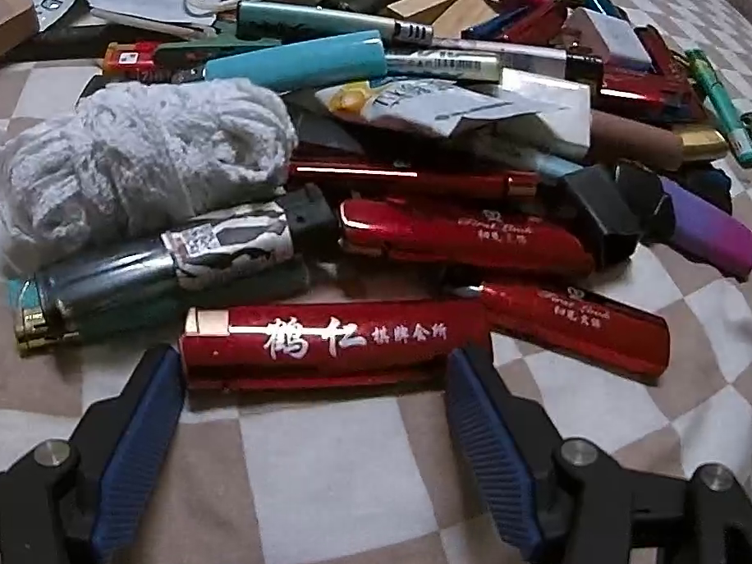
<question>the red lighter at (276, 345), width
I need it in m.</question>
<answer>0.020 m</answer>
